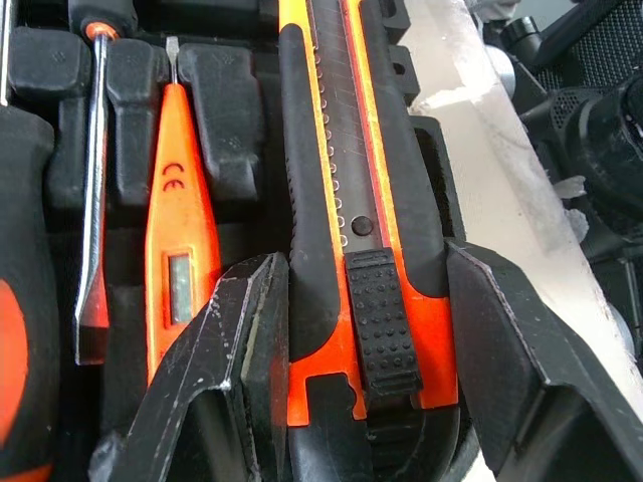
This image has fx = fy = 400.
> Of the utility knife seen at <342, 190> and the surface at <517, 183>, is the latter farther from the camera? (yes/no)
yes
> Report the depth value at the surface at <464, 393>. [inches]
3 inches
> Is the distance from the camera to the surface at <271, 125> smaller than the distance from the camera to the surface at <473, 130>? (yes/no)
yes
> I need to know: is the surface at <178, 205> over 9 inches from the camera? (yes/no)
no
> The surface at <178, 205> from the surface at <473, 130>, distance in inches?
5 inches
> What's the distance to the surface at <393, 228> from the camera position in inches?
4 inches
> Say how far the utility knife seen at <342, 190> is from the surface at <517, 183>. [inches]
4 inches
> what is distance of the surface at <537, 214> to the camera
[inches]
6 inches
